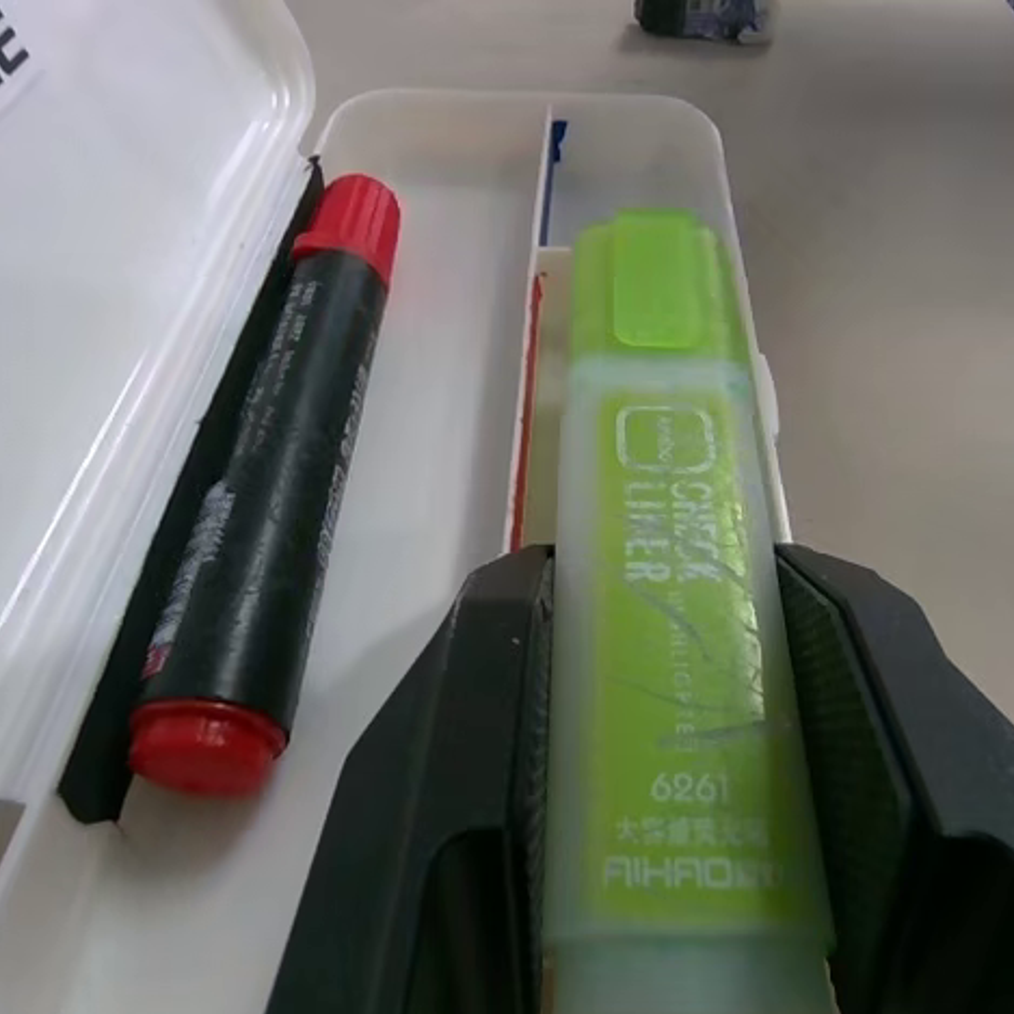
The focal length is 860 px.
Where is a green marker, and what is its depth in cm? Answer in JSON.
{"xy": [688, 917], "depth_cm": 6.9}
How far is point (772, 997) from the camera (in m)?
0.07
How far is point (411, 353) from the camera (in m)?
0.15
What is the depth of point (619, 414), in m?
0.10
